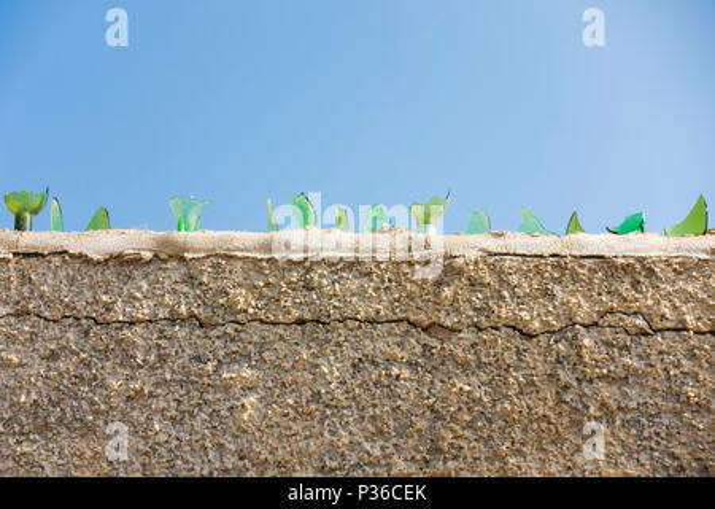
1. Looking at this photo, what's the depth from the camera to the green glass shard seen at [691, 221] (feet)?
5.0 ft
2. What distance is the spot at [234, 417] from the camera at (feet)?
4.6 ft
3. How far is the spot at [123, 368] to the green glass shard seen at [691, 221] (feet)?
2.8 ft
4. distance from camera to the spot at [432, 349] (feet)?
4.6 ft
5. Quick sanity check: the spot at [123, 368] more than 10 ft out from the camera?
no
